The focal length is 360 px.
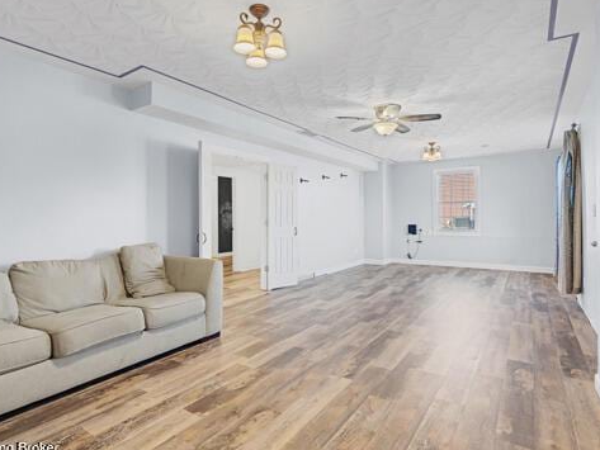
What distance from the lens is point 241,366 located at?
3053mm

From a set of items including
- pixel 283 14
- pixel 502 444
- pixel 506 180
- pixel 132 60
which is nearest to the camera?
pixel 502 444

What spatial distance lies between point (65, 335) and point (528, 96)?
5.13 metres

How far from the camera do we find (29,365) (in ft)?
7.84

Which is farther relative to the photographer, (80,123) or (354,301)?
(354,301)

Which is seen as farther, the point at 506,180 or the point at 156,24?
the point at 506,180

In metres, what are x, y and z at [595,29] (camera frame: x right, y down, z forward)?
(2.18, -1.44, 2.62)

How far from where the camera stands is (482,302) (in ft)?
17.1

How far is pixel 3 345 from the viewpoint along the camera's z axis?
2263mm

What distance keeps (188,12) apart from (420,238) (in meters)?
7.82

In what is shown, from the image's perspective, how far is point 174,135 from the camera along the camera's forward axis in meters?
4.52

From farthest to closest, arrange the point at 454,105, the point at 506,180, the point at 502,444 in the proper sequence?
the point at 506,180, the point at 454,105, the point at 502,444

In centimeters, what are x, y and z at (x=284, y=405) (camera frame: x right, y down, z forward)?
(-10, 120, 245)

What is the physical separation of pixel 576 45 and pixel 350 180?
5.95 meters

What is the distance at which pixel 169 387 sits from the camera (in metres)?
2.71

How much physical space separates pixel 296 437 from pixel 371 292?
159 inches

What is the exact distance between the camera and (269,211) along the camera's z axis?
234 inches

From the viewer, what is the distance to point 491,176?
817 cm

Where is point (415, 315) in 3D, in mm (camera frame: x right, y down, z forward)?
(1453, 1129, 4574)

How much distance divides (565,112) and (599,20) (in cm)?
282

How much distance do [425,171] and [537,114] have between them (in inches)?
161

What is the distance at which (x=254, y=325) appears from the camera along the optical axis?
4191 mm
